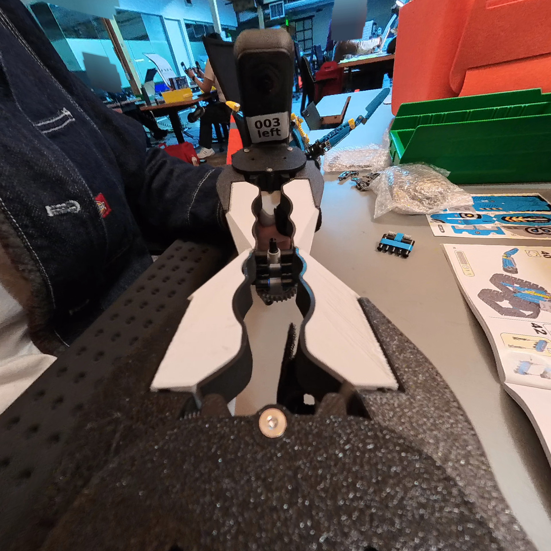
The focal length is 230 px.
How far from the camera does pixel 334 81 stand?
96.31 inches

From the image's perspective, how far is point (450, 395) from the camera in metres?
0.060

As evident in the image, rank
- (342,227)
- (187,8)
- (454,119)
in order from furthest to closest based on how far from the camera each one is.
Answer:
(187,8), (454,119), (342,227)

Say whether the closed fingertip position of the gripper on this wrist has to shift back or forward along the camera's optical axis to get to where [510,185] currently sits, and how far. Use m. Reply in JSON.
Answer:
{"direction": "forward", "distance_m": 0.243}

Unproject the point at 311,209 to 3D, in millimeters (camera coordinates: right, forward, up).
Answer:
(29, 185, 53)

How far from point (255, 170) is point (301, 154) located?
0.170 feet

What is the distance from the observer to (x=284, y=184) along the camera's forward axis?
0.205 meters

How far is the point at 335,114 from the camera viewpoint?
104.2 centimetres

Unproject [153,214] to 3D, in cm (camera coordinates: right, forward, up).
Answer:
(-19.2, 36.6, 9.7)

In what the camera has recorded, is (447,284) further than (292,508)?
Yes

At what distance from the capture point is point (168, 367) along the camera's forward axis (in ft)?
0.221

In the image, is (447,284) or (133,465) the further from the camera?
(447,284)

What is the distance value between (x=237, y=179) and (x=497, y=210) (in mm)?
394

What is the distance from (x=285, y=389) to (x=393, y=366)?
150 millimetres

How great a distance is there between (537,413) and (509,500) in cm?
5.6

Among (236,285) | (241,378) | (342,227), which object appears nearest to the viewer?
(241,378)

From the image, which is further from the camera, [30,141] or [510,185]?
[510,185]

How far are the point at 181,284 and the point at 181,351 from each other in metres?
0.229

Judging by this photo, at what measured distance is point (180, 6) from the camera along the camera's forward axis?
16.115 feet

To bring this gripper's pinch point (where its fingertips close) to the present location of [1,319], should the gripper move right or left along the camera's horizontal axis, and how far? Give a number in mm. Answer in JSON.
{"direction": "left", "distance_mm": 245}

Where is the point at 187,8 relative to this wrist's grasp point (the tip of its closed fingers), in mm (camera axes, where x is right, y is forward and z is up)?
(-1889, 4831, 5735)

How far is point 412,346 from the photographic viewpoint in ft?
0.241

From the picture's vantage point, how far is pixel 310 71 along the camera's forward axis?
8.053 feet

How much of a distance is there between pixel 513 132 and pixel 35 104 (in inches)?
23.55

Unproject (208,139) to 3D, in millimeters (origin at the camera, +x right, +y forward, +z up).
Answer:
(-954, 3291, 1935)

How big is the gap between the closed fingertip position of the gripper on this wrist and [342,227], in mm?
252

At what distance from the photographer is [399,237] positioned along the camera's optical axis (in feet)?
1.010
